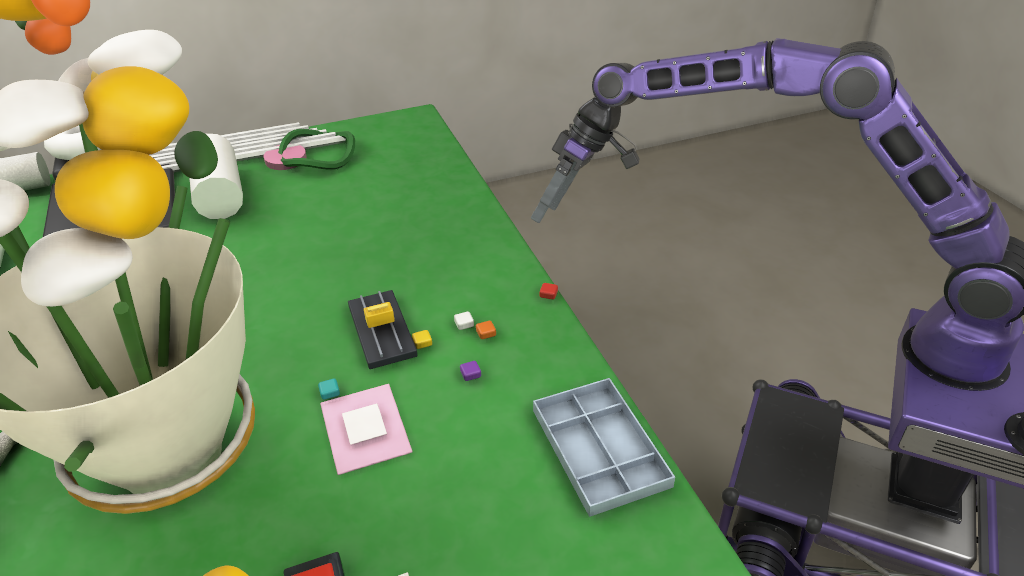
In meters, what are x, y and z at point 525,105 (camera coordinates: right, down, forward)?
(0.055, -0.739, 3.089)

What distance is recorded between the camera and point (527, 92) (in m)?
3.06

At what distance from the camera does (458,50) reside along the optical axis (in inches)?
112.07

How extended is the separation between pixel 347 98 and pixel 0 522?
1.98 m

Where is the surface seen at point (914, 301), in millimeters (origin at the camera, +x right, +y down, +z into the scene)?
(1366, 46, 2587)

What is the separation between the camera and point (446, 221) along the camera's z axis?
171.4cm

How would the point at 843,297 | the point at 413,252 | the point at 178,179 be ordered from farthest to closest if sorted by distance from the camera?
1. the point at 843,297
2. the point at 178,179
3. the point at 413,252

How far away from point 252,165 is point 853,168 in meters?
2.51

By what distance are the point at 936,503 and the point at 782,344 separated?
110.4cm

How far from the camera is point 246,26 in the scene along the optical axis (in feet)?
8.30

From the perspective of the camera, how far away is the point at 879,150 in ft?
3.52

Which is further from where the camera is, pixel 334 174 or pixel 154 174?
pixel 334 174

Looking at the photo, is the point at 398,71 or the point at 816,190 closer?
the point at 398,71

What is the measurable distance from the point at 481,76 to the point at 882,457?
202.5cm

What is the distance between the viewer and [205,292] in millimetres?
1076

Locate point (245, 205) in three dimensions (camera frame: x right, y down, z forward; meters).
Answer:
(-0.624, -0.193, 1.785)

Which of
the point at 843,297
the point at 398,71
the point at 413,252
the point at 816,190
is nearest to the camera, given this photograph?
the point at 413,252

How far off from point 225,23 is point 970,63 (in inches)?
111.40

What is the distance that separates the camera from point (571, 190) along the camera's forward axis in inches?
125.23

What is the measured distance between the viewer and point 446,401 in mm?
1296

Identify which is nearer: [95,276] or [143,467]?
[95,276]

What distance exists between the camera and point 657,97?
1.17 m

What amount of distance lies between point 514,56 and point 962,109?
186.1 centimetres
